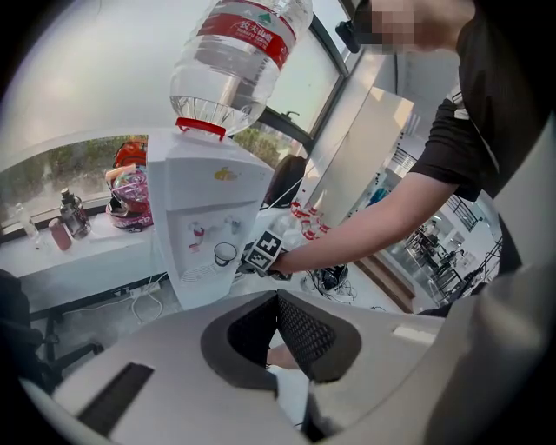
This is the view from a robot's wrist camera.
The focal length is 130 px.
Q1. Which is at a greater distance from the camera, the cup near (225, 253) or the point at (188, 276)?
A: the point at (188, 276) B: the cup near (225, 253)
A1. B: the cup near (225, 253)

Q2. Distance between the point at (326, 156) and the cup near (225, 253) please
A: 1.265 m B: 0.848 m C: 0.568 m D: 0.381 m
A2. A: 1.265 m

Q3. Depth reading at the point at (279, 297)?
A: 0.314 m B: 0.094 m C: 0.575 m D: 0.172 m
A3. B: 0.094 m

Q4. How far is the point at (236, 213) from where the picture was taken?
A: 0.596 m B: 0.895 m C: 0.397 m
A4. C: 0.397 m

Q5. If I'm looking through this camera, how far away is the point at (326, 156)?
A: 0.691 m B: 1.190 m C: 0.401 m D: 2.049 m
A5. B: 1.190 m

